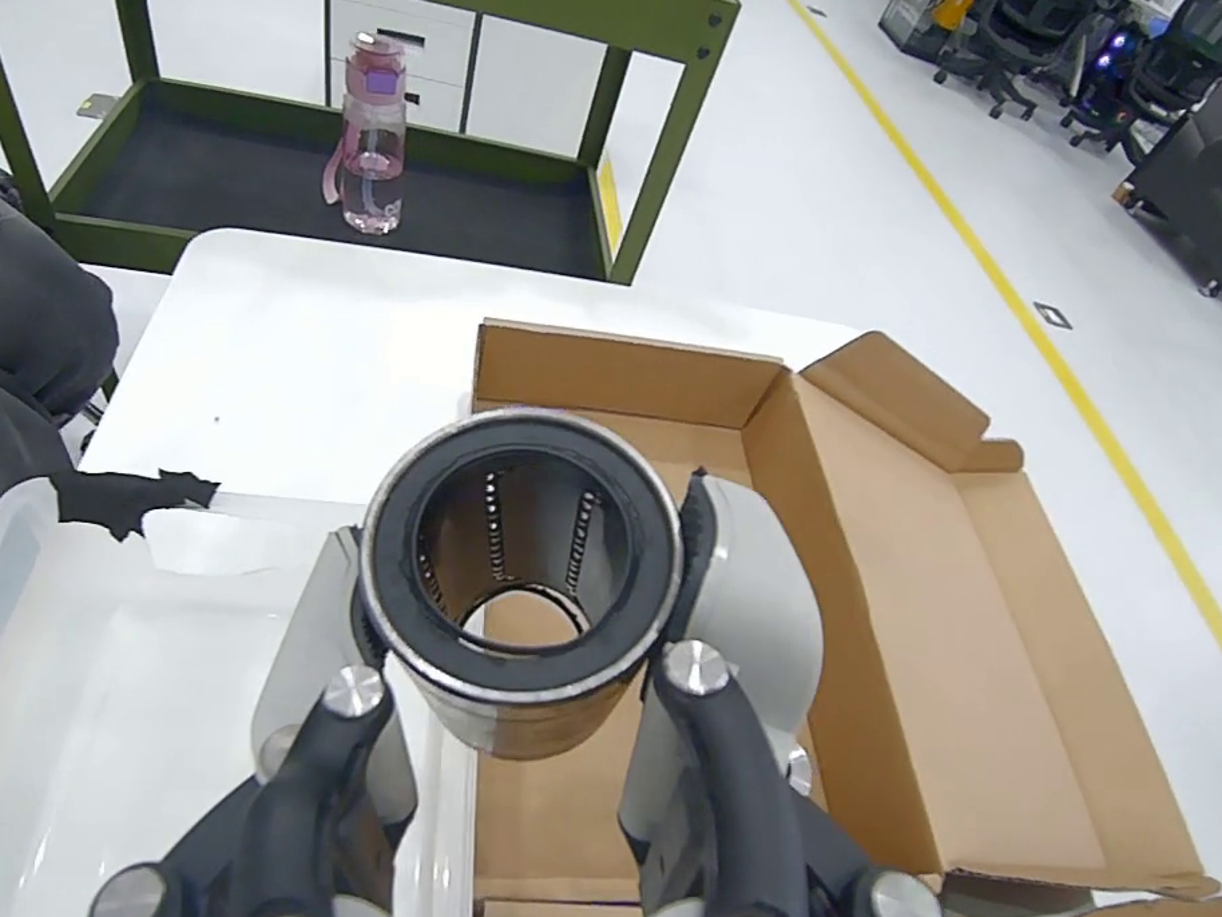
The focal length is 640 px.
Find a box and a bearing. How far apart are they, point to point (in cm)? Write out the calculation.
Box: at (917, 652), depth: about 34.3 cm
Bearing: at (526, 705), depth: about 9.8 cm
Gap across the image: about 21.0 cm
Depth gap = 34.3 - 9.8 = 24.5 cm
Total distance = sqrt(gap across the image^2 + depth gap^2) = sqrt(21.0^2 + 24.5^2) = 32.3 cm
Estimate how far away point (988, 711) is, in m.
0.358
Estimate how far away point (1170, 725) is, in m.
1.170
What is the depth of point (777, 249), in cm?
183.2
